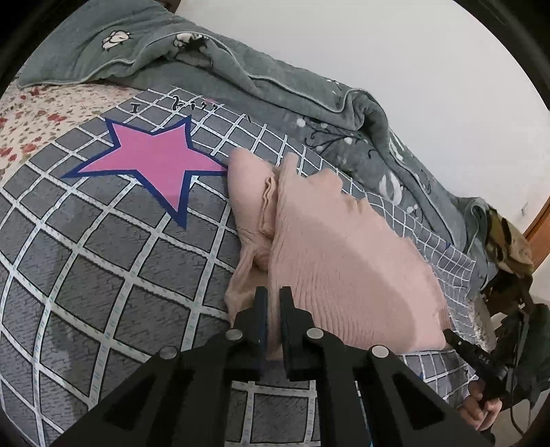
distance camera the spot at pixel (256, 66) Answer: Estimated at 32.9 centimetres.
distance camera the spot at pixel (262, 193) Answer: Estimated at 18.4 centimetres.
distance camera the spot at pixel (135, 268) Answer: Estimated at 10.5 centimetres.
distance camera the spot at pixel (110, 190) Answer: Estimated at 12.5 centimetres.
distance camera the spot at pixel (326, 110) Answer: Estimated at 38.0 centimetres.
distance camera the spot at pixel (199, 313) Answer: Estimated at 11.1 centimetres.
